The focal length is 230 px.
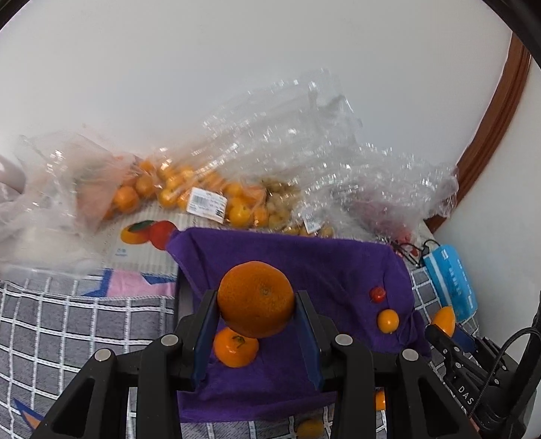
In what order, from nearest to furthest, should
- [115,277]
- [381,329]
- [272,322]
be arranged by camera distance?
[272,322] < [115,277] < [381,329]

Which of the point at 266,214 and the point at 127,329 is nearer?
the point at 127,329

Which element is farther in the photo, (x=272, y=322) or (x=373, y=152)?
(x=373, y=152)

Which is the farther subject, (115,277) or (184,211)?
(184,211)

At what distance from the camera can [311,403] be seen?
6.25 inches

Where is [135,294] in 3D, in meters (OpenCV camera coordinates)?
(-0.150, 0.082, 0.215)

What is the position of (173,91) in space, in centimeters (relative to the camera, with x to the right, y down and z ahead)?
(-13.7, -19.1, 27.5)

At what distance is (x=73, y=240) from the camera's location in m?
0.226

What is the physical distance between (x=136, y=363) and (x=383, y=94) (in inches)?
18.22

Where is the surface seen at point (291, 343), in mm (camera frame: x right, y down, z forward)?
(25, 137, 229)

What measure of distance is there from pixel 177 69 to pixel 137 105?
0.270 feet

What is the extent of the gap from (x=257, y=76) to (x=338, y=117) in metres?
0.142

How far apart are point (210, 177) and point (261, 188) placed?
0.082 m

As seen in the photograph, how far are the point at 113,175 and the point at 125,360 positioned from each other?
25.5 centimetres

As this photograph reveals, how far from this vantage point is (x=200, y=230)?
0.863ft

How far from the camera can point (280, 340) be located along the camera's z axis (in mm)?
228

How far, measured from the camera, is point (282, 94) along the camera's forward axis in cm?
23.6

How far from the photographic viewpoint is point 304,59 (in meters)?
0.278

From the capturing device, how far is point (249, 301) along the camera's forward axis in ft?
0.327

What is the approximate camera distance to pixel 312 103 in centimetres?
24.1

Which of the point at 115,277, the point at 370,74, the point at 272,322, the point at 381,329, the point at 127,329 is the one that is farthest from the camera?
the point at 370,74

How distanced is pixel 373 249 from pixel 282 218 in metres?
0.154

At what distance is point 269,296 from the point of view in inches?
4.04
